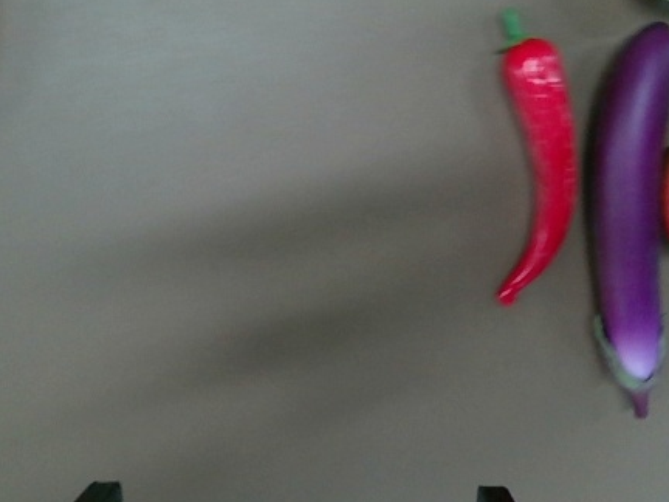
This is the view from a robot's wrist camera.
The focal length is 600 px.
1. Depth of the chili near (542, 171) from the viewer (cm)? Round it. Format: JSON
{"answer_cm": 36}
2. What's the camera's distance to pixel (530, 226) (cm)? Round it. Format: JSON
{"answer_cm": 38}
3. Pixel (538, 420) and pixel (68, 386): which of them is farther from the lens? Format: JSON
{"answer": "pixel (538, 420)"}
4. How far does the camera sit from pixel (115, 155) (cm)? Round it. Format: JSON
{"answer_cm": 33}
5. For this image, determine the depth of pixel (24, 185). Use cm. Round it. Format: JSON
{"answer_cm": 33}
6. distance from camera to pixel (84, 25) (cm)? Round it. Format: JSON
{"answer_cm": 32}
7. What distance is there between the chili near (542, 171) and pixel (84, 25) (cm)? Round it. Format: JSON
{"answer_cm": 27}
